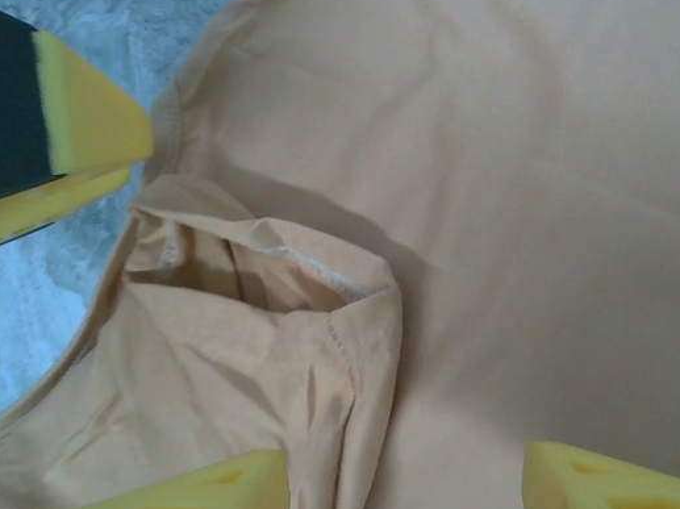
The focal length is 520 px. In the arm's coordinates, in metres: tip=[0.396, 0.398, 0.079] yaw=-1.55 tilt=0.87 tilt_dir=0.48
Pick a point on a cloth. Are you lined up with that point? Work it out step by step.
Cloth: pixel (571, 149)
Spot straight below the gripper: (494, 459)
Gap right in the picture ≈ 0.030 m
Gap up in the picture ≈ 0.083 m
Picture right, in the arm's axes = (cos(yaw), sin(yaw)) = (cos(-1.55), sin(-1.55)) = (0.021, -1.000)
Picture up, in the arm's axes = (-sin(yaw), cos(yaw)) = (1.000, 0.021)
Move = gap right * picture right + gap up * picture up = 0.030 * (0.021, -1.000) + 0.083 * (1.000, 0.021) = (0.084, -0.028) m
Target = tip + move = (0.396, 0.398) + (0.084, -0.028) = (0.480, 0.370) m
Length of the move = sqrt(0.084^2 + (-0.028)^2) = 0.089 m
Lined up (within 0.02 m)? 0.089 >= 0.02, so no
